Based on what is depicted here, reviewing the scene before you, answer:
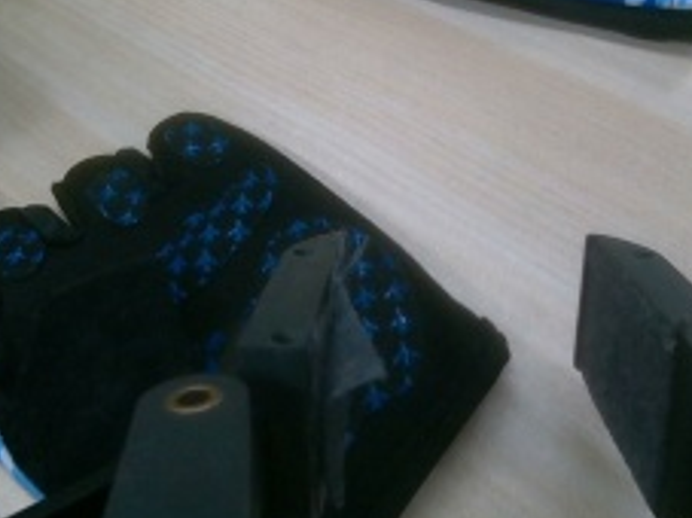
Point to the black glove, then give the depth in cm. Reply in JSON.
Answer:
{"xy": [138, 287], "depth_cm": 14.0}

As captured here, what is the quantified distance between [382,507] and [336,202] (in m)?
0.060

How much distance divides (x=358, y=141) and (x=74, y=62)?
97 mm

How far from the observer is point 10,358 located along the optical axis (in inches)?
5.59

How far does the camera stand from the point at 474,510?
11.7 cm

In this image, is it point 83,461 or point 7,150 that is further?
point 7,150

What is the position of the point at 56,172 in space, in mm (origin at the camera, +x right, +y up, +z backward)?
(-76, 23, -183)

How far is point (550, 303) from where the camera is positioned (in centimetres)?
13.2

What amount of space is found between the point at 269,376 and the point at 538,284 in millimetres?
79

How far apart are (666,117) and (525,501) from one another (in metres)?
0.092

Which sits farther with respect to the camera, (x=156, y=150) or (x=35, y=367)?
(x=156, y=150)

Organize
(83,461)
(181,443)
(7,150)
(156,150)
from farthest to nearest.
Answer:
(7,150) → (156,150) → (83,461) → (181,443)

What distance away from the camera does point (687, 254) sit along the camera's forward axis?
0.129 m

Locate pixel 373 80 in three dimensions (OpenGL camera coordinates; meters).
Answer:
(0.007, 0.047, -0.172)

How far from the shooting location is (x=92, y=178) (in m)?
0.166

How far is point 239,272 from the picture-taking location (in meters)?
0.132

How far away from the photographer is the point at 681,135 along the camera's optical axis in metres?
0.143

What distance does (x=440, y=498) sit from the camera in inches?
4.69
